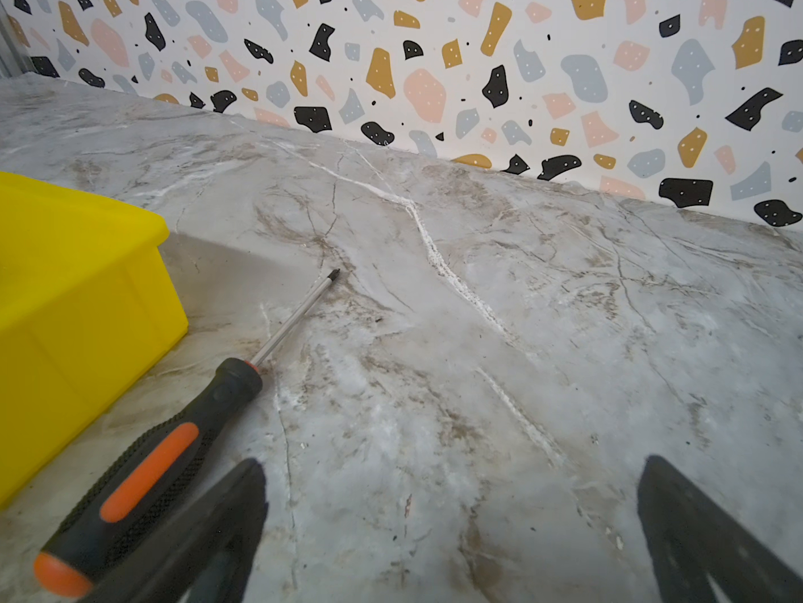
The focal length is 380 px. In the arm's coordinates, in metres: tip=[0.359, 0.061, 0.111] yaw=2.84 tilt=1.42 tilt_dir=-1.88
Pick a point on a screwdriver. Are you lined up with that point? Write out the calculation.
Screwdriver: pixel (133, 495)
Spot straight below the gripper: below the image
Gap right in the image: about -0.120 m
Gap up in the image: about 0.026 m
Image right, in the arm's axes = (cos(yaw), sin(yaw)) = (cos(2.84), sin(2.84)) = (-0.955, 0.297)
Image up, in the arm's axes = (-sin(yaw), cos(yaw)) = (-0.297, -0.955)
Move = gap right * image right + gap up * image up = -0.120 * (-0.955, 0.297) + 0.026 * (-0.297, -0.955) = (0.107, -0.060) m
Goal = tip + move = (0.359, 0.061) + (0.107, -0.060) = (0.466, 0.001) m
Length of the move = sqrt(0.107^2 + (-0.060)^2) = 0.123 m
Lined up (within 0.02 m)? 0.123 >= 0.02, so no
